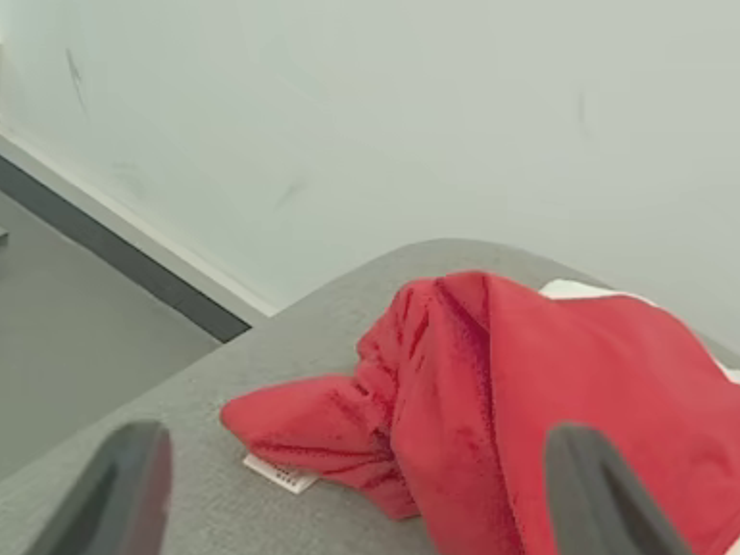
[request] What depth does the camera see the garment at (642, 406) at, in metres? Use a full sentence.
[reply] In camera coordinates, the garment at (642, 406) has a depth of 0.271 metres.
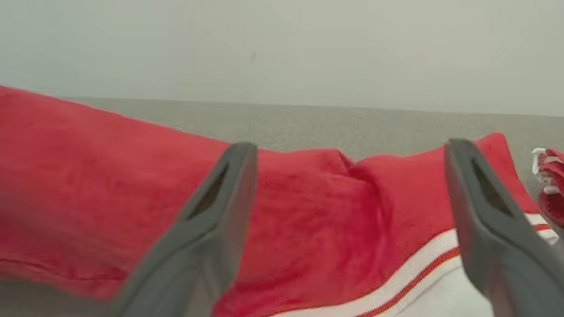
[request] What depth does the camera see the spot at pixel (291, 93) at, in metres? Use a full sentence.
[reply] In camera coordinates, the spot at pixel (291, 93) has a depth of 0.678 metres.
